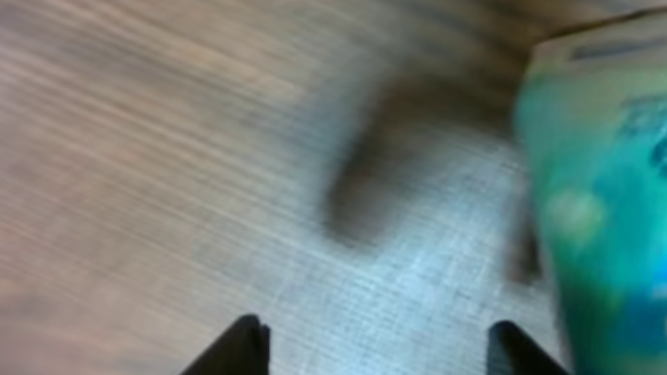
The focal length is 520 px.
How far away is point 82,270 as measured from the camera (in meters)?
0.149

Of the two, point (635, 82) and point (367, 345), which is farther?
point (367, 345)

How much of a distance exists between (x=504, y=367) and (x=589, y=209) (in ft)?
0.097

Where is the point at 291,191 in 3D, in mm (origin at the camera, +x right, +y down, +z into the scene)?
(-9, 1, 112)

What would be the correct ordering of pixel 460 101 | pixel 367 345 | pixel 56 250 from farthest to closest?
pixel 56 250 > pixel 367 345 > pixel 460 101

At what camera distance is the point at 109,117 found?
0.118 meters

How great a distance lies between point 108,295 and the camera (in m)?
0.151

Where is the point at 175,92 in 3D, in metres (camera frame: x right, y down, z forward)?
(-0.032, -0.020, 0.109)

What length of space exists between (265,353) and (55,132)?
0.073m

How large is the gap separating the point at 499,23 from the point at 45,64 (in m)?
0.096

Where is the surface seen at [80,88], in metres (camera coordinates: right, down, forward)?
(-0.054, -0.021, 0.117)

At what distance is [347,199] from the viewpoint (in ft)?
0.354

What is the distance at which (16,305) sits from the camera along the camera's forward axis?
168 millimetres

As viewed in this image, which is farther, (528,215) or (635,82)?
(528,215)

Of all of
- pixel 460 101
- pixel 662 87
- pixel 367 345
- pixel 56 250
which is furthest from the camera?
pixel 56 250

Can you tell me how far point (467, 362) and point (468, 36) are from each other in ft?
0.247

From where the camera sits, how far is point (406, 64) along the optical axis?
8.9 centimetres

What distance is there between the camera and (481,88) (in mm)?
87

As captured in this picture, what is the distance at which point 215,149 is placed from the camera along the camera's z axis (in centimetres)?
11.3

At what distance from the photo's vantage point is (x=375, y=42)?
0.089 metres

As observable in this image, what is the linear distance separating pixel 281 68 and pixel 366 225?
36mm

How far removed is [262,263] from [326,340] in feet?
0.083

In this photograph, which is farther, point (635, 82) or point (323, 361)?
point (323, 361)
